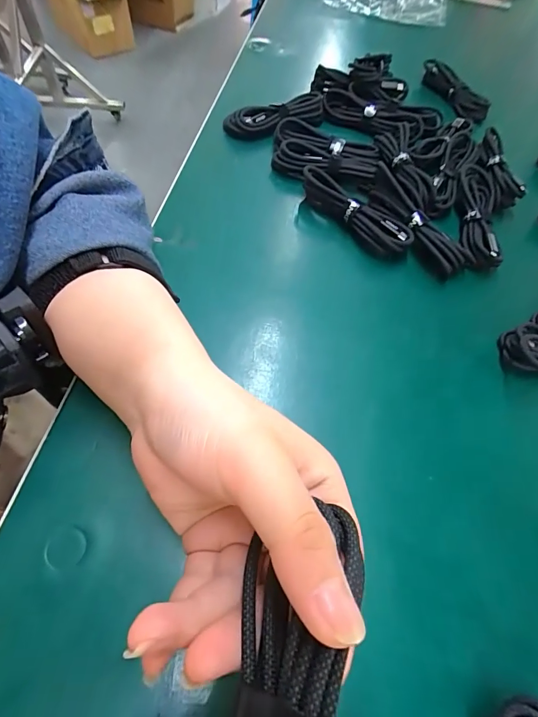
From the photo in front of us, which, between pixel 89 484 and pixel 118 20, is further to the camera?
pixel 118 20

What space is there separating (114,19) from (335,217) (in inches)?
93.95

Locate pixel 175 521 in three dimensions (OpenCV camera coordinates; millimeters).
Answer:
(-40, 69, 157)

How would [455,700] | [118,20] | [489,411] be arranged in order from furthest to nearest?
1. [118,20]
2. [489,411]
3. [455,700]

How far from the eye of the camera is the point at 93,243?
8.04 inches

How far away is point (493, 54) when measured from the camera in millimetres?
852

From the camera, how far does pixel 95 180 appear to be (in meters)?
0.23

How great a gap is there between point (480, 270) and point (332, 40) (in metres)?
0.61

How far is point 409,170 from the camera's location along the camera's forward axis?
1.174 ft

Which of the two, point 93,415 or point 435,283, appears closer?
point 93,415

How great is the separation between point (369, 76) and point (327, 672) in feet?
1.80

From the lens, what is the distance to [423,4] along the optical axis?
66.0 cm

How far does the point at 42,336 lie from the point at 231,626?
0.532 feet

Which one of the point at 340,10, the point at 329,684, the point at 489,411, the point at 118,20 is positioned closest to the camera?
the point at 329,684

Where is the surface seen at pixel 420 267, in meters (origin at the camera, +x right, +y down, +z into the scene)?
(0.132, -0.079, 0.325)

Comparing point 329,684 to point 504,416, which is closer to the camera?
point 329,684

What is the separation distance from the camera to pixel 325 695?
0.09 metres

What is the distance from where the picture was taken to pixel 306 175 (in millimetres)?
342

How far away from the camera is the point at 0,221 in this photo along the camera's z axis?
18.3 cm

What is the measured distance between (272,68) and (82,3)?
2.02 meters

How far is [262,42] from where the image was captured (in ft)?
1.67

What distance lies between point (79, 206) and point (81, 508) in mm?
173

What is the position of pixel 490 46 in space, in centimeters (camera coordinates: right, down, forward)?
(48.6, -68.6, 82.9)
